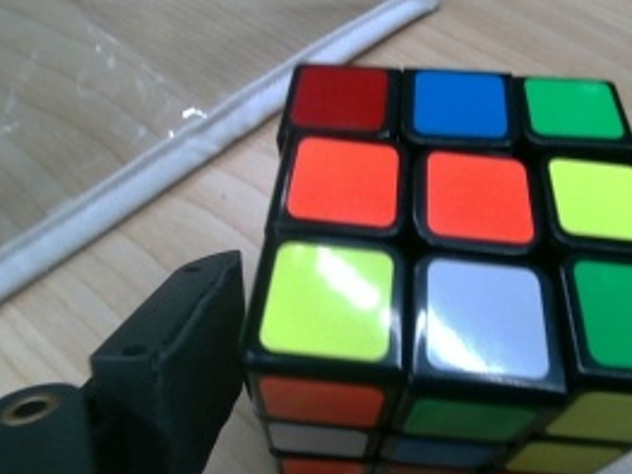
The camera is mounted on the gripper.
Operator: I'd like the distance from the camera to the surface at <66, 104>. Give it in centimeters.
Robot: About 17.2 centimeters.
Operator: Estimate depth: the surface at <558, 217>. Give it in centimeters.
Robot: I'd estimate 6.4 centimeters.
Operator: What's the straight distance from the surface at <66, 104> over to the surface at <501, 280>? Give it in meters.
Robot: Estimated: 0.156 meters.
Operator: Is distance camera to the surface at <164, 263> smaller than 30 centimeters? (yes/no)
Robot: yes
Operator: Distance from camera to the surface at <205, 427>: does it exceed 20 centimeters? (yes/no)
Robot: no
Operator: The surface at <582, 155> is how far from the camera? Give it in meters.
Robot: Depth: 0.071 meters.
